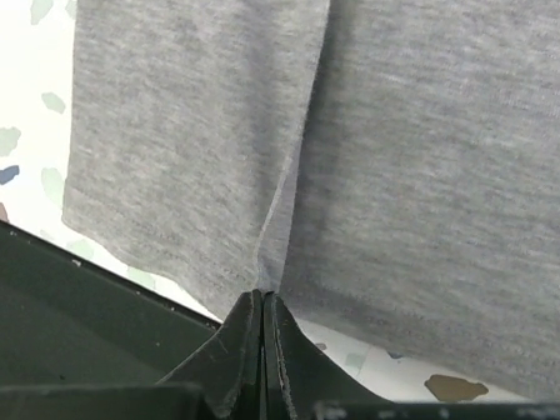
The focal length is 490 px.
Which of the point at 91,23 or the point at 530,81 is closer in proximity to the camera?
the point at 530,81

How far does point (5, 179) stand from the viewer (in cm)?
21.2

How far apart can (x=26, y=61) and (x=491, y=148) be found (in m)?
0.170

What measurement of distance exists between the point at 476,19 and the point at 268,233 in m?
0.087

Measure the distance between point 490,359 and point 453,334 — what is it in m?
0.014

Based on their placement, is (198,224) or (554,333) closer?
(554,333)

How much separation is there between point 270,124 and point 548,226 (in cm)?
8.8

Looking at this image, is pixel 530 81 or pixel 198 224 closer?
pixel 530 81

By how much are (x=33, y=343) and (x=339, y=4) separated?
20.0 cm

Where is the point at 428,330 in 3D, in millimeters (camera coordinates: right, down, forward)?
(49, 40, 160)

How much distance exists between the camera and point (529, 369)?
15.2cm

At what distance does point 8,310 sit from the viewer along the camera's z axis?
228 mm

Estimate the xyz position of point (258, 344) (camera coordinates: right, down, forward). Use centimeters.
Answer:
(-0.5, 3.0, 10.6)

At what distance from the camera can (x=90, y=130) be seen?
18.9 centimetres

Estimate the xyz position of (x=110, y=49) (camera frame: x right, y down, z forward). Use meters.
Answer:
(-0.060, -0.057, 0.178)

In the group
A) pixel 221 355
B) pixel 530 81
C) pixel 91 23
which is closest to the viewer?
pixel 221 355

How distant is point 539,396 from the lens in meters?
0.153

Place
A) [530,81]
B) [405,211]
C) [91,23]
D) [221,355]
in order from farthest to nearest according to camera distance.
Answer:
[91,23]
[405,211]
[530,81]
[221,355]

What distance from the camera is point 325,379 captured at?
8.4 centimetres

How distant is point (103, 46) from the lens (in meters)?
0.178

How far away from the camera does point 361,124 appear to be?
0.153m

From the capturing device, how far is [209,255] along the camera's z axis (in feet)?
0.599

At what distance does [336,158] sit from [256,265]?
1.83 inches
